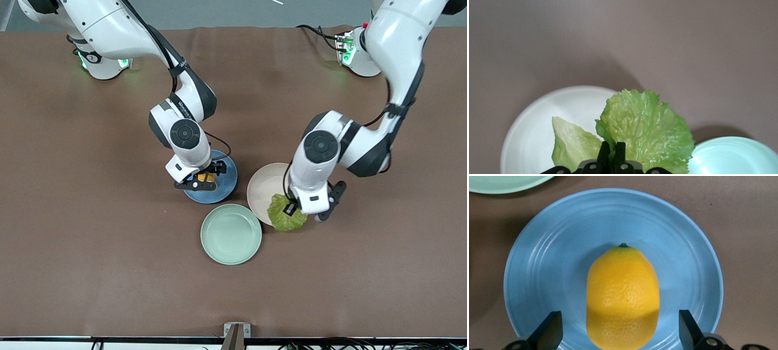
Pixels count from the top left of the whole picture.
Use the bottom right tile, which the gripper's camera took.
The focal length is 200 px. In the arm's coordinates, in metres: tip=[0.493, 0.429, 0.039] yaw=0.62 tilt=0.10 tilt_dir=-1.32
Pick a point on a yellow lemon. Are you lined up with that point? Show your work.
Yellow lemon: pixel (622, 294)
Spot straight below the gripper: (620, 314)
Gap right in the picture ≈ 0.004 m
Gap up in the picture ≈ 0.028 m
Picture right, in the arm's axes = (cos(yaw), sin(yaw)) = (cos(0.62), sin(0.62)) = (0.814, 0.581)
Picture up, in the arm's axes = (-sin(yaw), cos(yaw)) = (-0.581, 0.814)
Move = gap right × picture right + gap up × picture up = 0.004 × (0.814, 0.581) + 0.028 × (-0.581, 0.814) = (-0.013, 0.025) m
Goal = tip + move = (0.493, 0.429) + (-0.013, 0.025) = (0.480, 0.454) m
Distance to move = √((-0.013)² + 0.025²) = 0.028 m
Lined up (within 0.02 m)? 0.028 ≥ 0.02, so no
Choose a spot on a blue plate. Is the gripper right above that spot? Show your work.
Blue plate: pixel (540, 266)
Spot straight below the gripper: (620, 314)
Gap right in the picture ≈ -0.076 m
Gap up in the picture ≈ 0.033 m
Picture right, in the arm's axes = (cos(yaw), sin(yaw)) = (cos(0.62), sin(0.62)) = (0.814, 0.581)
Picture up, in the arm's axes = (-sin(yaw), cos(yaw)) = (-0.581, 0.814)
Move = gap right × picture right + gap up × picture up = -0.076 × (0.814, 0.581) + 0.033 × (-0.581, 0.814) = (-0.081, -0.017) m
Goal = tip + move = (0.493, 0.429) + (-0.081, -0.017) = (0.412, 0.412) m
Distance to move = √((-0.081)² + (-0.017)²) = 0.083 m
Lined up (within 0.02 m)? 0.083 ≥ 0.02, so no
